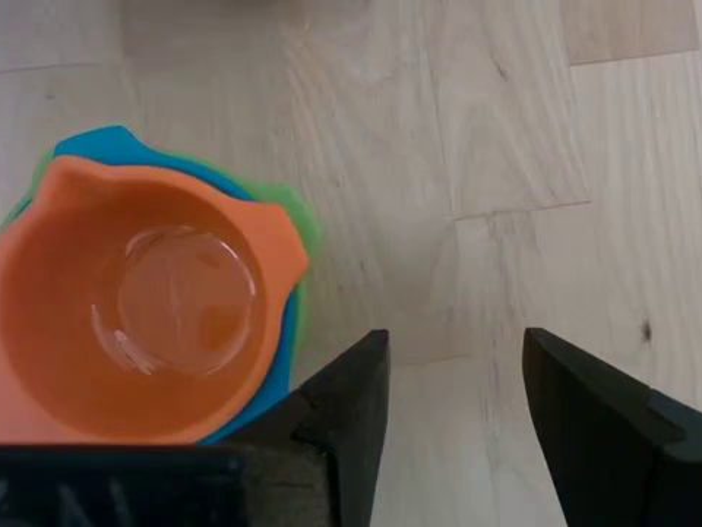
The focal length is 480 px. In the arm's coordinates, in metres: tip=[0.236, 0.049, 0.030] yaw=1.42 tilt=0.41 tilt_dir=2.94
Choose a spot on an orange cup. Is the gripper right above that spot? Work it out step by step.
Orange cup: pixel (144, 316)
Where the gripper would land: (440, 333)
Offset right in the image ≈ -0.085 m
Offset up in the image ≈ 0.006 m
Image right, in the arm's axes = (cos(yaw), sin(yaw)) = (cos(1.42), sin(1.42)) = (0.150, 0.989)
Image up, in the arm's axes = (-sin(yaw), cos(yaw)) = (-0.989, 0.150)
Move = offset right * image right + offset up * image up = -0.085 * (0.150, 0.989) + 0.006 * (-0.989, 0.150) = (-0.019, -0.083) m
Target = tip + move = (0.236, 0.049) + (-0.019, -0.083) = (0.217, -0.034) m
Distance to move = sqrt((-0.019)^2 + (-0.083)^2) = 0.085 m
Lined up (within 0.02 m)? 0.085 >= 0.02, so no
